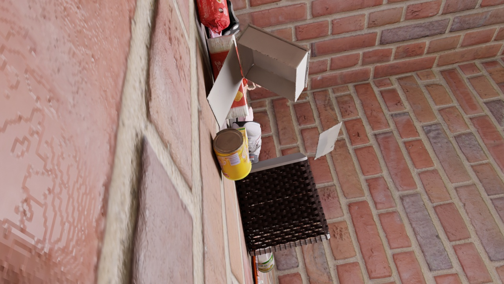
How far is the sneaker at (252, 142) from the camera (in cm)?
120.6
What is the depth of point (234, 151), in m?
0.734
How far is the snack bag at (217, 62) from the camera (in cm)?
98.4
